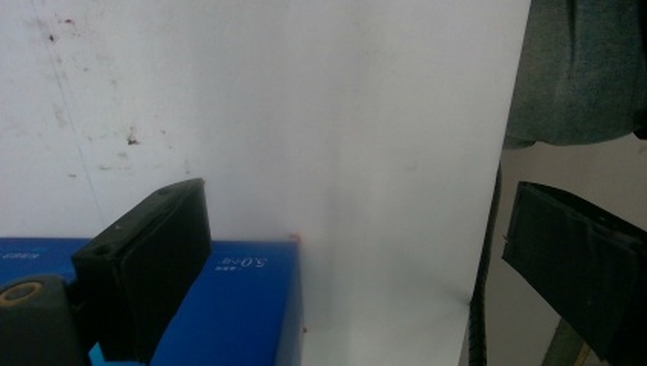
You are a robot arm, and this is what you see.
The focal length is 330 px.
Has pixel 9,221 got more than 50 cm of space between it and the camera?
=> No.
Quick one: depth of pixel 530,333?
=> The range from the camera to pixel 530,333 is 115.2 cm.
Can you tell me which is farther away, pixel 241,321 or pixel 428,131?
=> Between pixel 241,321 and pixel 428,131, the object deeper in the scene is pixel 428,131.
Tell me the distance from the viewpoint to pixel 510,316.
=> In camera coordinates, pixel 510,316 has a depth of 112.5 cm.
Work out how far pixel 235,37 is from the camera's viewpoint.
=> Relative to the camera, pixel 235,37 sits at a depth of 20.3 cm.
How far from the camera would you say pixel 469,160 is?
=> Pixel 469,160 has a depth from the camera of 22.9 cm.
Straight-line distance, pixel 235,37 to pixel 510,316?
=> In the real scene, pixel 235,37 and pixel 510,316 are separated by 127.6 cm, point to point.
